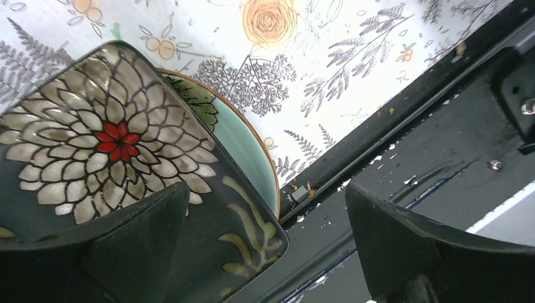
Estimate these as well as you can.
> If the gripper's lateral error is its position minus the black base rail at column 410, row 145's, with rightward positive in the camera view, is that error negative or positive?
Negative
> If the camera rolled a full turn around its lens axis, which side of the image would the black base rail at column 410, row 145 be on, left or right?
Right
